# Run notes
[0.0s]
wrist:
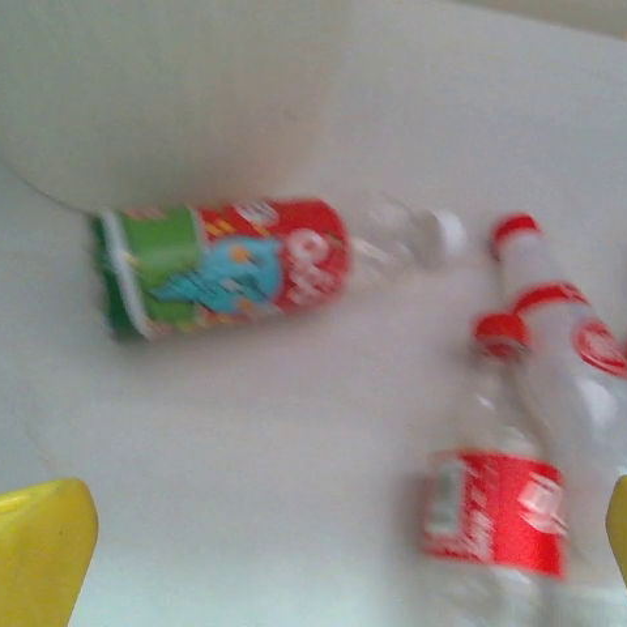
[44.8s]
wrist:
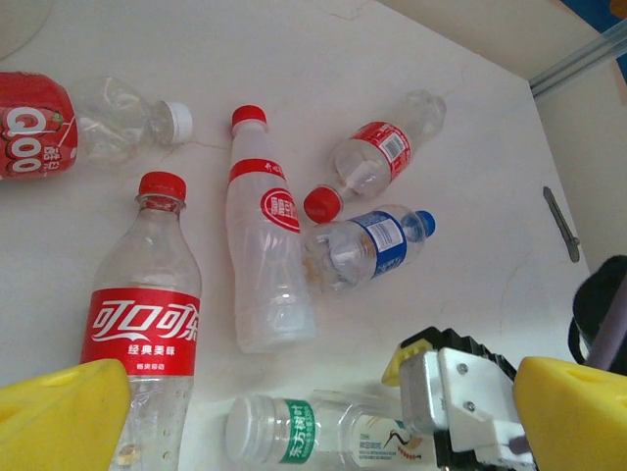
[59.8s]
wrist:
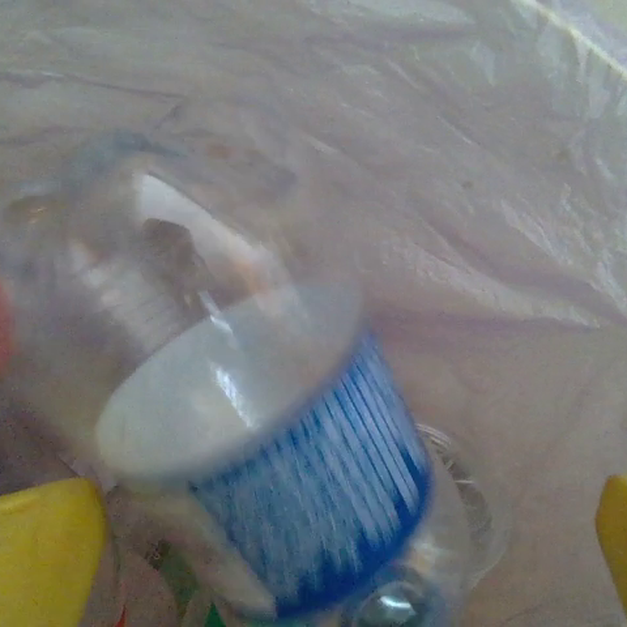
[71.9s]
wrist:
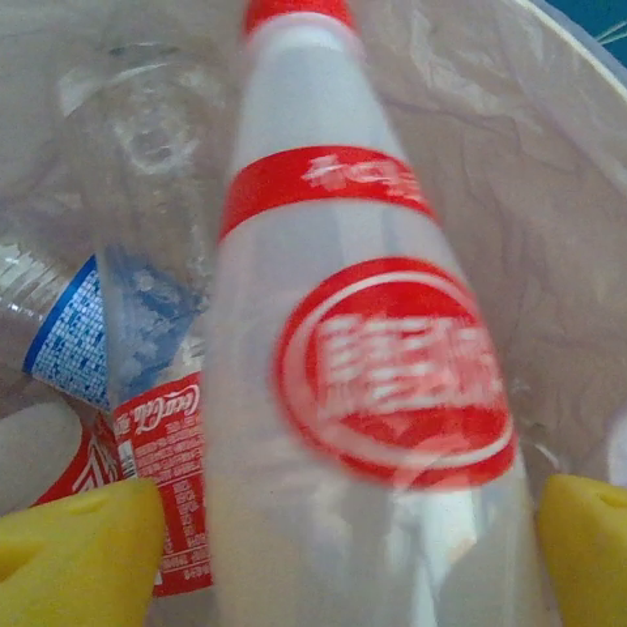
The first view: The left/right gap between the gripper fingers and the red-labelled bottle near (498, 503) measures 65 mm to the right.
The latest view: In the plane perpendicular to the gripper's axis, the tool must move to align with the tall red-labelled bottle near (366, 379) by 2 mm to the right and 32 mm up.
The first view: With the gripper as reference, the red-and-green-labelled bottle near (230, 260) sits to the left.
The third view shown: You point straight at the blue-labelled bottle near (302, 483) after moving 8 mm to the left and 5 mm up.
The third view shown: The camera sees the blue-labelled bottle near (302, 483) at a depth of 91 mm.
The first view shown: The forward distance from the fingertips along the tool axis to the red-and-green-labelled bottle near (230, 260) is 155 mm.
